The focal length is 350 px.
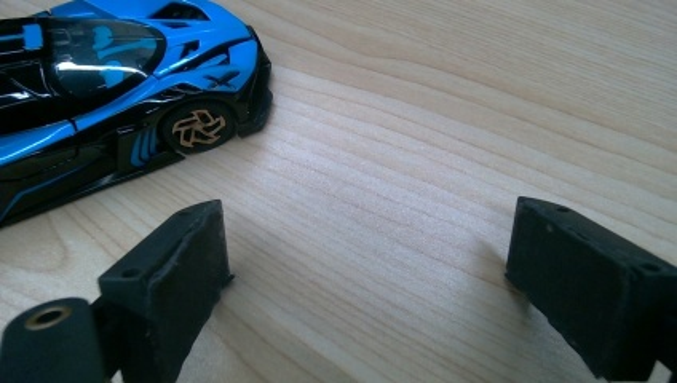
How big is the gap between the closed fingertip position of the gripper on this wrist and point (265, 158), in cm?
3.9

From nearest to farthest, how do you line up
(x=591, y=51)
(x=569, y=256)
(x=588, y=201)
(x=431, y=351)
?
(x=569, y=256), (x=431, y=351), (x=588, y=201), (x=591, y=51)

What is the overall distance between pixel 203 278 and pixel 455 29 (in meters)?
0.145

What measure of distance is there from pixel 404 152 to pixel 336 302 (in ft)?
0.184

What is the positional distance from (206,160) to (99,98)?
0.115 feet

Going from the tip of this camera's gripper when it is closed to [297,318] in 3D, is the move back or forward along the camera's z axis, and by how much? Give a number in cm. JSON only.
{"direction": "back", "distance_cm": 1.8}

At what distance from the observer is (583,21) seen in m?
0.156

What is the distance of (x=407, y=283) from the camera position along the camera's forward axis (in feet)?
0.325

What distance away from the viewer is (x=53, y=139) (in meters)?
0.096

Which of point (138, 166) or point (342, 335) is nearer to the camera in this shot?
point (342, 335)

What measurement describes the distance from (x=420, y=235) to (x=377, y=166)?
0.028 metres

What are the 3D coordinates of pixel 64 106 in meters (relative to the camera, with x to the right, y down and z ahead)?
(-0.077, -0.024, 0.097)

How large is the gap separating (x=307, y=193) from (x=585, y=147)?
0.326 ft

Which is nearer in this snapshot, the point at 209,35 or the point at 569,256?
the point at 569,256

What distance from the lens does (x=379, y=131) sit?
12.6 cm

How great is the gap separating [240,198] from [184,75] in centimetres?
4.2

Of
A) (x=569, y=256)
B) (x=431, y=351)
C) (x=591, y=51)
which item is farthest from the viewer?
(x=591, y=51)

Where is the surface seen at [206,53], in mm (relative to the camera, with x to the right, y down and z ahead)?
(-44, -46, 115)

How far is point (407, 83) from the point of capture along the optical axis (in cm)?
13.7

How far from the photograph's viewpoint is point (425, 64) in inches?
5.61

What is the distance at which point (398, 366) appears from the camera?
8.9 centimetres

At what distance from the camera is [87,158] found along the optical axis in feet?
0.337

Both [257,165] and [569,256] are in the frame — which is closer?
[569,256]

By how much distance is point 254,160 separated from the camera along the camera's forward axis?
4.72 inches

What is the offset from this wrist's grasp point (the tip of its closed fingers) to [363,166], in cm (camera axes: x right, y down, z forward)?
(0.0, -1.5, 0.6)

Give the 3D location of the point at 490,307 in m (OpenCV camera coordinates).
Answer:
(0.042, 0.032, 0.096)

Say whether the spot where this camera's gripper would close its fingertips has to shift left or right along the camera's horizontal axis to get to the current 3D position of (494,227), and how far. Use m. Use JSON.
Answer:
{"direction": "right", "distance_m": 0.040}
